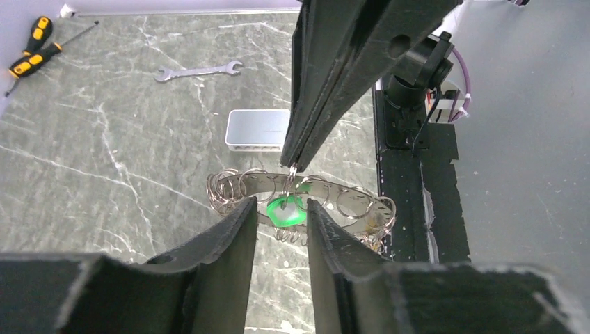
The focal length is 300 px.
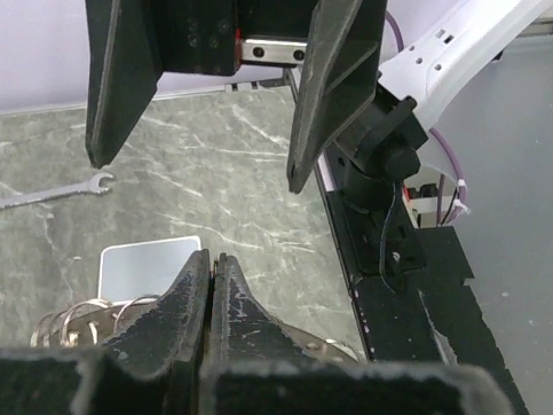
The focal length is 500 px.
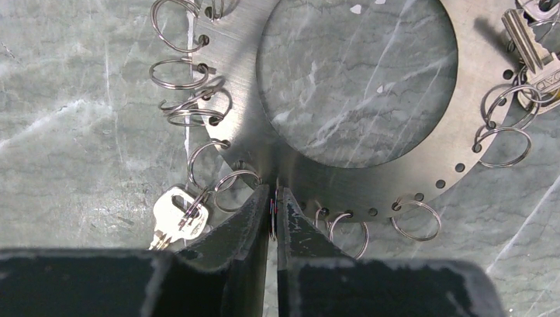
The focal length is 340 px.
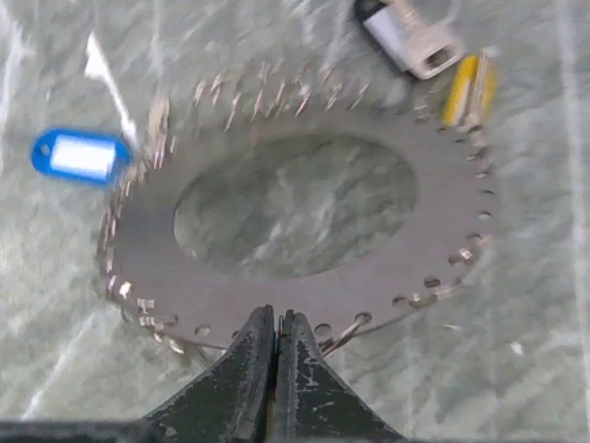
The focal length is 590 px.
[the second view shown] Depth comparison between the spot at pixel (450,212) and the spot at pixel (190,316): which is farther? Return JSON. {"estimate": "spot at pixel (450,212)"}
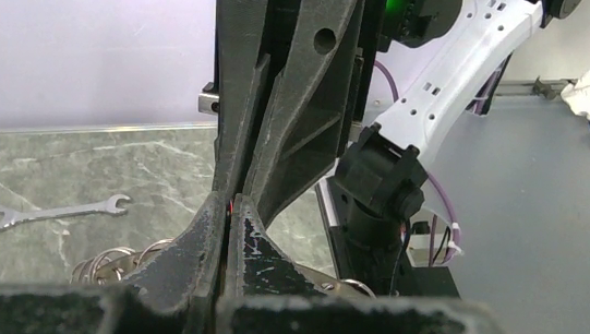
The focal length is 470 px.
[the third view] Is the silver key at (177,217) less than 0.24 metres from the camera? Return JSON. {"estimate": true}
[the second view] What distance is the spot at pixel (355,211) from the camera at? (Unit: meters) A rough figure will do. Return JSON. {"estimate_m": 0.55}
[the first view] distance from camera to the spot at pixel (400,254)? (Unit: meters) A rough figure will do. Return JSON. {"estimate_m": 0.42}
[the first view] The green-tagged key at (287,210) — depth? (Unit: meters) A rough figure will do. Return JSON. {"estimate_m": 0.19}
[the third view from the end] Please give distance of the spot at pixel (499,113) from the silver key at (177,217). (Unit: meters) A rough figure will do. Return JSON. {"estimate_m": 0.16}
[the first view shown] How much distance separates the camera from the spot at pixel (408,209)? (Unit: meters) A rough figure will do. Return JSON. {"estimate_m": 0.44}
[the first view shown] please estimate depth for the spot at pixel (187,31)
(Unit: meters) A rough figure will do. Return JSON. {"estimate_m": 0.64}
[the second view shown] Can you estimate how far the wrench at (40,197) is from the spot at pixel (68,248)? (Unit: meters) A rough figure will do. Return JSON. {"estimate_m": 0.09}
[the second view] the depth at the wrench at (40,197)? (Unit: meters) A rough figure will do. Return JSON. {"estimate_m": 0.57}
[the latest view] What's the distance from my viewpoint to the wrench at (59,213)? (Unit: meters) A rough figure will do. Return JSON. {"estimate_m": 0.57}
